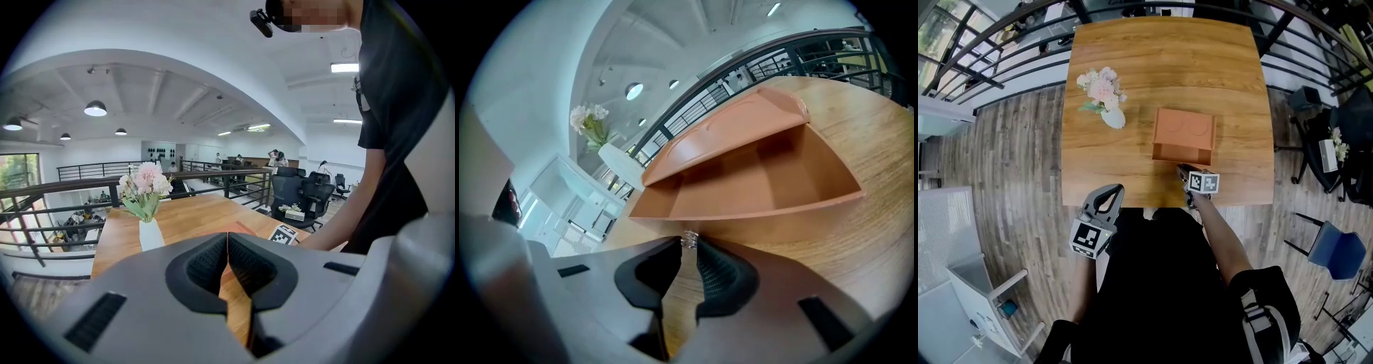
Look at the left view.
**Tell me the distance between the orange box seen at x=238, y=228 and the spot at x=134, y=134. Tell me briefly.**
Somewhere around 653cm.

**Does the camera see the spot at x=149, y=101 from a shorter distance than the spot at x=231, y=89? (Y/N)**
N.

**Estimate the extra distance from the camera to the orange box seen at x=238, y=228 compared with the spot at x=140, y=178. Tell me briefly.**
26cm behind.

